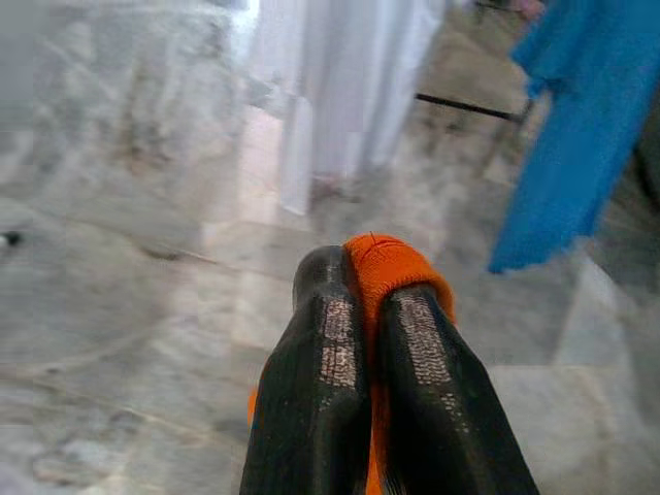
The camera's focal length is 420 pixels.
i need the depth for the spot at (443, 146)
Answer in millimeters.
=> 1091 millimeters.
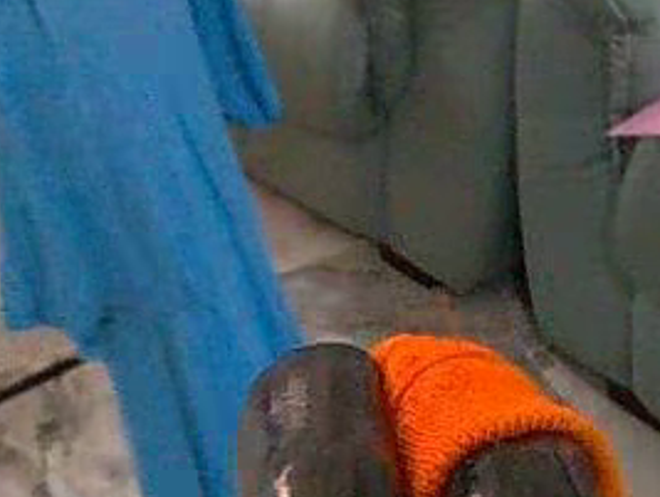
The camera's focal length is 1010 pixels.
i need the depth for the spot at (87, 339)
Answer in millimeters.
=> 774 millimeters.
